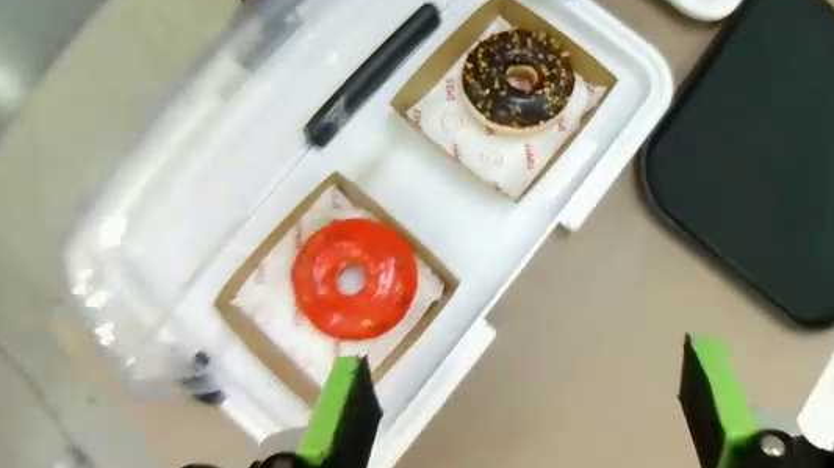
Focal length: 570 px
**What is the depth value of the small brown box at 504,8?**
Roughly 48.0 cm.

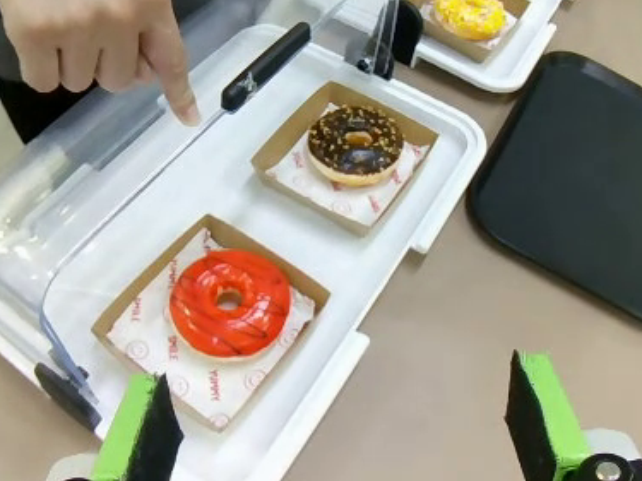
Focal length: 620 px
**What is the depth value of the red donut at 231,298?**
Roughly 49.3 cm.

